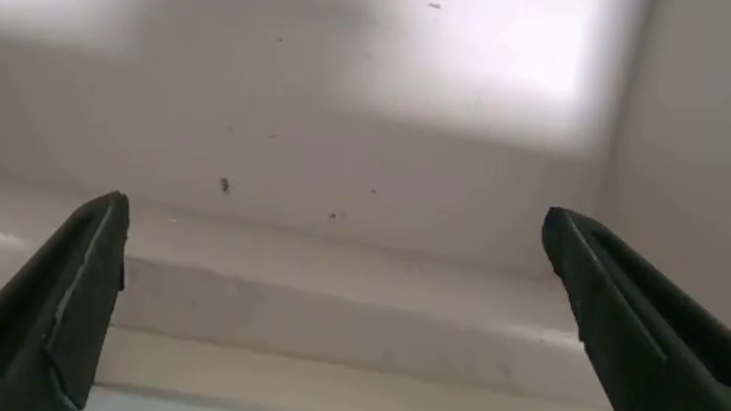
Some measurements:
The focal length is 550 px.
In this image, the depth of the spot at pixel (241, 97) is roughly 26.3 cm.
From where the picture was taken, the spot at pixel (345, 10) is about 26.9 cm away.
The image puts the spot at pixel (544, 94) at a depth of 29.1 cm.
The depth of the spot at pixel (333, 54) is 27.0 cm.
